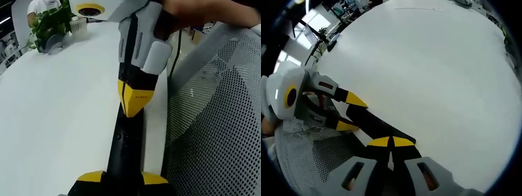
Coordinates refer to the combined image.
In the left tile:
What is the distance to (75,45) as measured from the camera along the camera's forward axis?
419 millimetres

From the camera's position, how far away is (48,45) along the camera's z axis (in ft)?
1.186

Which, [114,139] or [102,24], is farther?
[102,24]

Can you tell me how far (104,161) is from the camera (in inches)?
4.64

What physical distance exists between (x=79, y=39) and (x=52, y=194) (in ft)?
2.034

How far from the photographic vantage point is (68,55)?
340 millimetres

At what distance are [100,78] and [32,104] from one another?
0.172 m

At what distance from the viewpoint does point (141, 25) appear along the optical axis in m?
0.089

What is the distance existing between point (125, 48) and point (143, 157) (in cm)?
13.9

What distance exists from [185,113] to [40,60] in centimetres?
56.3

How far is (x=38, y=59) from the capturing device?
36.7 centimetres

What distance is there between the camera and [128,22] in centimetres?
11.3

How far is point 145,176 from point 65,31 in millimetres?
652

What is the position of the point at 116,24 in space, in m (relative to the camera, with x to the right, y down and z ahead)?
(-0.106, -0.688, 0.853)

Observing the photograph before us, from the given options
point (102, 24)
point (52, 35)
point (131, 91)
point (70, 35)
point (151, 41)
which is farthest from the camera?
point (102, 24)

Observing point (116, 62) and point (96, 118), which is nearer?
point (96, 118)

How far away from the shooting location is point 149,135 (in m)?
0.147

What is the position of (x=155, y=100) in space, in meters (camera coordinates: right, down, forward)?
(0.044, 0.004, 0.193)

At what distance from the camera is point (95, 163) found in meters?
0.115

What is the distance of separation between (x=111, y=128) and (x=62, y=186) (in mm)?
110

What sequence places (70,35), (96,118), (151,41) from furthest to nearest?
(70,35) → (96,118) → (151,41)

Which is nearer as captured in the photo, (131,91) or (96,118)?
(131,91)

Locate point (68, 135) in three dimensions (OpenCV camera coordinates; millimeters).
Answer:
(-91, 52, 138)
